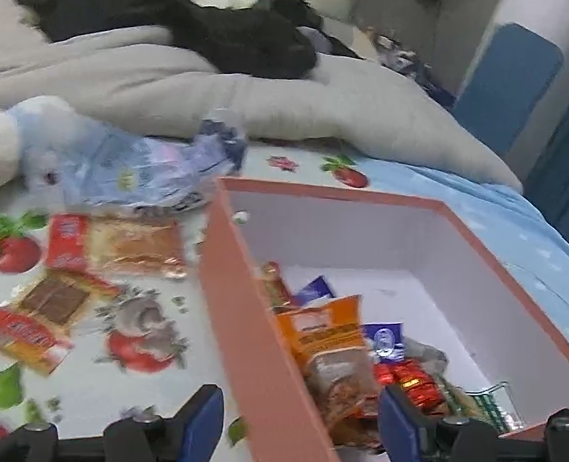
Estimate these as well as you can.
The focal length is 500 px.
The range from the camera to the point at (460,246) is 58.1 centimetres.
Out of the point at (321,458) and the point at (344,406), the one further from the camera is the point at (344,406).
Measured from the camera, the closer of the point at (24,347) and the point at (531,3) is the point at (24,347).
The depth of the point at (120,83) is 73.0 centimetres.
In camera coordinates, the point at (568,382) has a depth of 41.4 centimetres.
